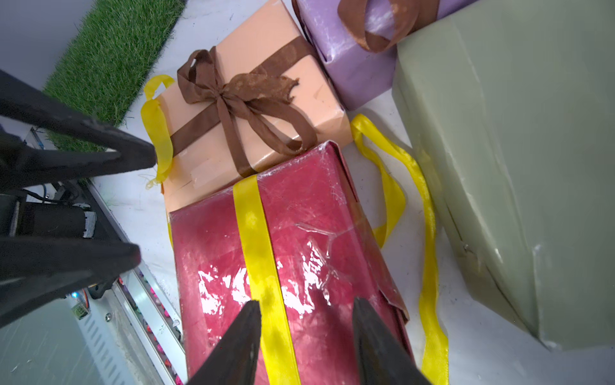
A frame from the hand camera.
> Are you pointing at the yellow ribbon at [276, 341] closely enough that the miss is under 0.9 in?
No
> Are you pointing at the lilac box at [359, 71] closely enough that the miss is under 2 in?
No
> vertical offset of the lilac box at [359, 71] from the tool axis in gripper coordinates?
The gripper should go 8.9 cm up.
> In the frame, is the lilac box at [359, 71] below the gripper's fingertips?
No.
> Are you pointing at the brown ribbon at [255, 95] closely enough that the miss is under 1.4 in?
No
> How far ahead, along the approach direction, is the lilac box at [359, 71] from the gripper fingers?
12.0 cm ahead.
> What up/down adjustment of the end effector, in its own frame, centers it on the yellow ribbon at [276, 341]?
It's 4.1 cm down in the gripper's frame.
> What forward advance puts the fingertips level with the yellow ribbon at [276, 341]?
Roughly 1.2 cm ahead of the tips.
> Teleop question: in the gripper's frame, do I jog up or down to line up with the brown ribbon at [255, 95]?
Move the gripper up.
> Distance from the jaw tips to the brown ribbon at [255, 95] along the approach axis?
Looks like 11.8 cm.
